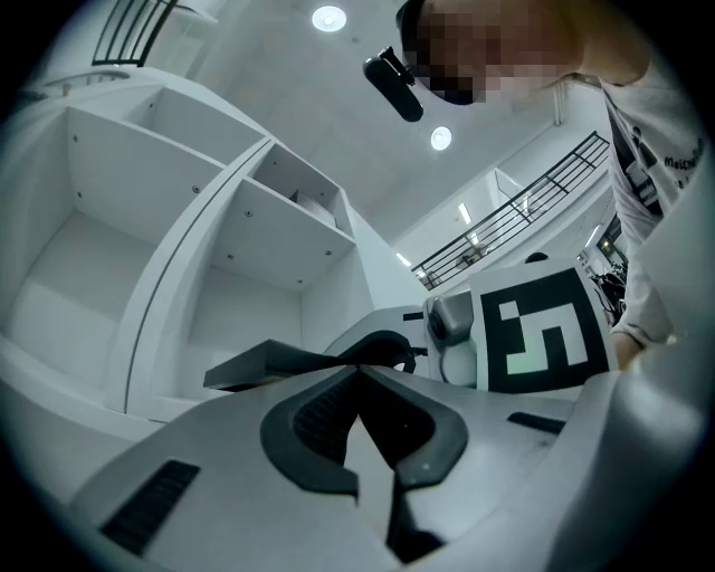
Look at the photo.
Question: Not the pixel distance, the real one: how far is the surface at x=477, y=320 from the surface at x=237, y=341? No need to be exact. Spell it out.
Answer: Four hundred twelve millimetres

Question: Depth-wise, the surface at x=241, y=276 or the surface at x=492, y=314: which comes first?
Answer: The surface at x=492, y=314

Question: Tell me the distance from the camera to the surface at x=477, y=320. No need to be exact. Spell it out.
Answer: Seventy-nine millimetres

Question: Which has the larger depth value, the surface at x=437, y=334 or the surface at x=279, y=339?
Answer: The surface at x=279, y=339

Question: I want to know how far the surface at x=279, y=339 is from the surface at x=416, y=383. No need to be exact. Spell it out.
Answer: Three hundred ninety-three millimetres

